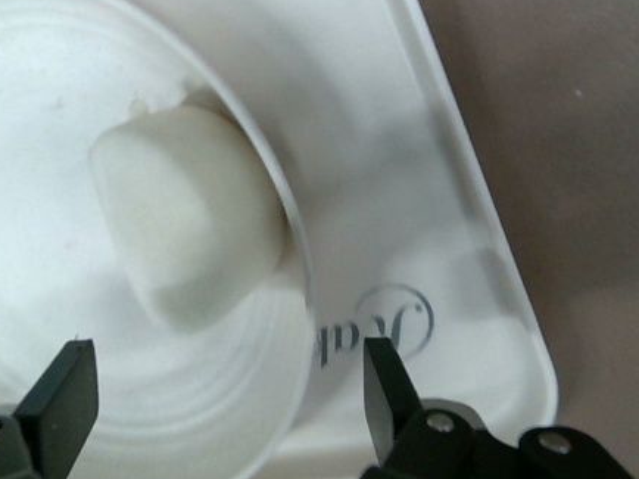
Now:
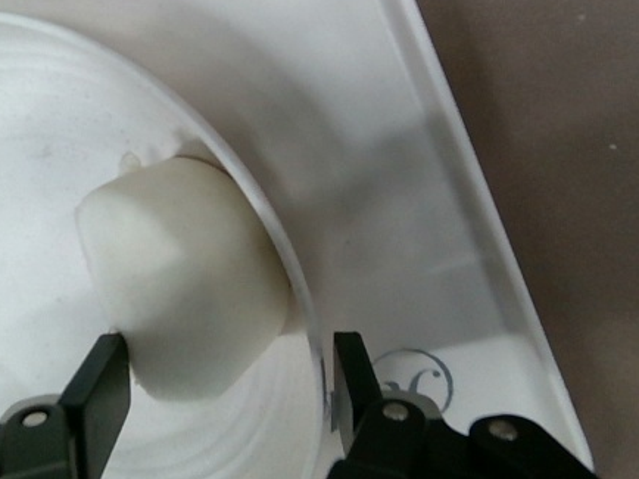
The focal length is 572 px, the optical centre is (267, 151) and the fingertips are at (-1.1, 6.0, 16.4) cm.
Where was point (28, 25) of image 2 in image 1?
out of view
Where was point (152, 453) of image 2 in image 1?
[153, 391]
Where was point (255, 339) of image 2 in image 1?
[253, 271]
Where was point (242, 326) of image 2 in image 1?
[242, 260]
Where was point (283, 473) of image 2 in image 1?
[277, 403]
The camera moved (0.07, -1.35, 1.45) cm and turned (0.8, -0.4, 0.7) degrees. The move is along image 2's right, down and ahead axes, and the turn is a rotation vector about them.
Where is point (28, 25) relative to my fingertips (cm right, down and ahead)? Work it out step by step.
In image 1: out of view, so can't triangulate
Estimated depth ≈ 16.0 cm
Right of the camera = (x − centre x) × depth ÷ focal length = (28 − 267) × 16.0 ÷ 572 = -6.7 cm
Down from the camera = (y − centre y) × depth ÷ focal length = (25 − 151) × 16.0 ÷ 572 = -3.5 cm
Offset = (right, down, depth) − fingertips = (-6.7, -3.5, 16.0) − (-1.1, 6.0, 16.4) = (-5.6, -9.5, -0.4) cm
Between the fingers? no
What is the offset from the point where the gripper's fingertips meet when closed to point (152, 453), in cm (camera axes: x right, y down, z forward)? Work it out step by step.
In image 1: (153, 391)
Lens distortion: small
Corrected for the turn = (153, 391) rotated by (-0.8, 0.4, -0.7) degrees = (159, 401)
Disparity in y = 401 − 453 = -52 px
Pixels from centre = 401 − 151 = 250 px
Depth = (focal length × move down − pixels from centre × move ahead) ÷ disparity = (572 × (-1.35) − 250 × 1.45) ÷ (-52) = (-772.2 − 362.5) ÷ (-52) = -1134.7 ÷ (-52) = 21.8 cm
Right of the camera = (x − centre x) × depth ÷ focal length = (152 − 267) × 21.8 ÷ 572 = -4.4 cm
Down from the camera = (y − centre y) × depth ÷ focal length = (453 − 151) × 21.8 ÷ 572 = 11.5 cm
Offset = (right, down, depth) − fingertips = (-4.4, 11.5, 21.8) − (-1.1, 6.0, 16.4) = (-3.3, 5.5, 5.4) cm
Between the fingers? no
